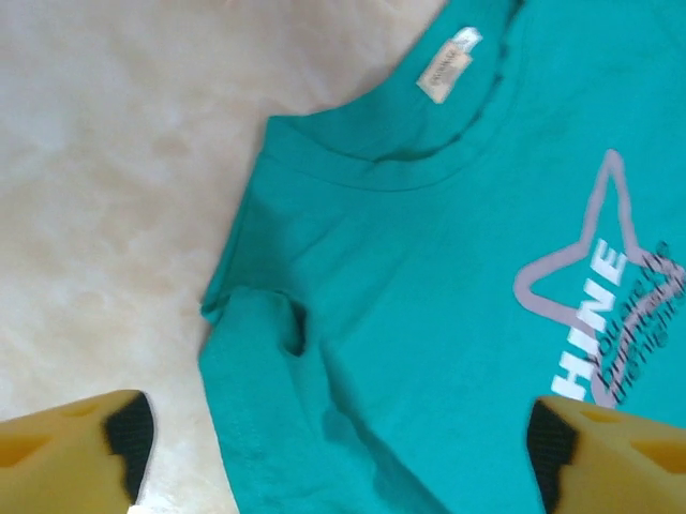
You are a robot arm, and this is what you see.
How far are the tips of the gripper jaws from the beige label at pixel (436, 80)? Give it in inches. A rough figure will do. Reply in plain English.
7 inches.
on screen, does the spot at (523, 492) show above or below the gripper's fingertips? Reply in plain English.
The spot at (523, 492) appears below the gripper's fingertips in the image.
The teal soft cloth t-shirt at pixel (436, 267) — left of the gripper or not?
No.
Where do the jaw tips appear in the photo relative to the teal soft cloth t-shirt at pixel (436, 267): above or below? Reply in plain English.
The jaw tips appear below the teal soft cloth t-shirt at pixel (436, 267) in the photo.
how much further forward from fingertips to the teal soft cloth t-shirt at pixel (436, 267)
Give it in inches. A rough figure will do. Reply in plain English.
That'd be 5 inches.
